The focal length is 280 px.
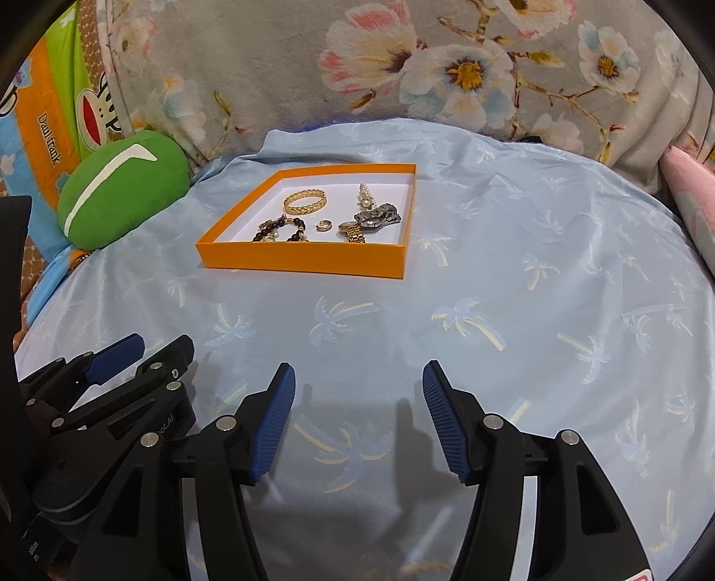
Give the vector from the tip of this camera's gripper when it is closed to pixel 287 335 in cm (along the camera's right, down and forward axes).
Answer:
(-5.1, -1.2, 5.7)

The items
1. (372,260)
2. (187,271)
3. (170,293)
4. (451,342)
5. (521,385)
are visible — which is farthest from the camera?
(187,271)

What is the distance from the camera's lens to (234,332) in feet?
0.630

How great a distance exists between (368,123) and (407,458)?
504 millimetres

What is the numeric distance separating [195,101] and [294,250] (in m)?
0.520

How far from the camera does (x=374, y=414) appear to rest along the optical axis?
0.140m

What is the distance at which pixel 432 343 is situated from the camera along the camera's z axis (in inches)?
6.72

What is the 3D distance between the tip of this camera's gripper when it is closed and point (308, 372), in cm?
4.7

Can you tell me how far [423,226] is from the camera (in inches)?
10.84

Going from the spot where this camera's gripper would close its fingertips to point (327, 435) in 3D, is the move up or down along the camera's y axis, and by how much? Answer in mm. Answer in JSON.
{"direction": "down", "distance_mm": 35}

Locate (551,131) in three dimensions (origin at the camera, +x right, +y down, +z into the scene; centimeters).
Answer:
(38.5, -34.0, 37.7)

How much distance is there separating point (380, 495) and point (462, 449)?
0.214 feet

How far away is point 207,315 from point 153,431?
0.158 metres

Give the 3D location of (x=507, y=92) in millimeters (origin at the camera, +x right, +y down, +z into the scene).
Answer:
(271, -380, 345)

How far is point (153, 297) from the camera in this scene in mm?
236

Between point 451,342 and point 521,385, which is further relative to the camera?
point 451,342

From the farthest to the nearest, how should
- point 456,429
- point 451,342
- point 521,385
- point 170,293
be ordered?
point 170,293 > point 451,342 > point 521,385 > point 456,429

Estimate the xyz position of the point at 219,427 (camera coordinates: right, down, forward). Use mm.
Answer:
(-43, 39, 70)

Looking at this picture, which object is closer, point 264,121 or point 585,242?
point 585,242

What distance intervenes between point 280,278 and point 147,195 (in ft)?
1.502

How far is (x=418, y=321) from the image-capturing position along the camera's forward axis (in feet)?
0.607

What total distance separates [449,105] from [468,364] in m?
0.473

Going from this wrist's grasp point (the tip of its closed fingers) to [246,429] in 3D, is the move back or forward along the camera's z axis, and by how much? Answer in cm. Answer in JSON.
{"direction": "back", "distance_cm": 5.5}

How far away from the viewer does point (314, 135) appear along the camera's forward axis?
0.439 m

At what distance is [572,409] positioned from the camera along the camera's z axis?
0.119 meters

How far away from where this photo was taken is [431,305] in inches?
7.67

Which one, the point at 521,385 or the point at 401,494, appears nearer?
the point at 401,494
